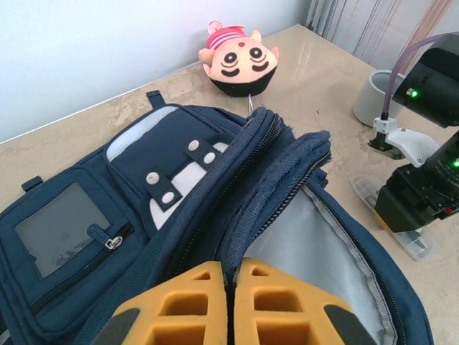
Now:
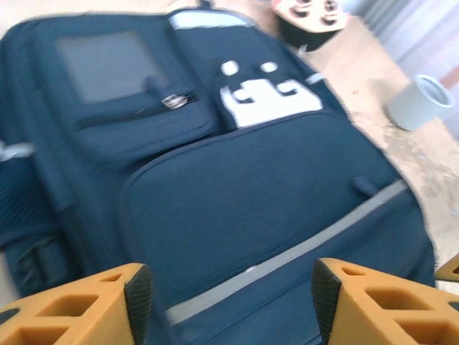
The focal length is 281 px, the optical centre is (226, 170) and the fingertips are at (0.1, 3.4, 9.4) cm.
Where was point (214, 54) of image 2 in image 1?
[144, 166]
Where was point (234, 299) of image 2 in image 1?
out of view
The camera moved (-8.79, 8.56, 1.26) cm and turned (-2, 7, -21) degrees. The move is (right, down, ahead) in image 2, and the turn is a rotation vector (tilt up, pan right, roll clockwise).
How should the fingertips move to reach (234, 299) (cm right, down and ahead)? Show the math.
Match in image 1: out of view, so can't triangulate
Depth by eye ≈ 17.0 cm
Right of the camera = (x - centre x) * depth / focal length = (234 - 226) * 17.0 / 281 = 0.5 cm
Down from the camera = (y - centre y) * depth / focal length = (299 - 170) * 17.0 / 281 = 7.8 cm
Offset = (right, down, depth) - fingertips = (0.5, 7.8, 17.0) - (0.1, 3.4, 9.4) = (0.4, 4.4, 7.6) cm
Would closing now pinch that exact spot? no
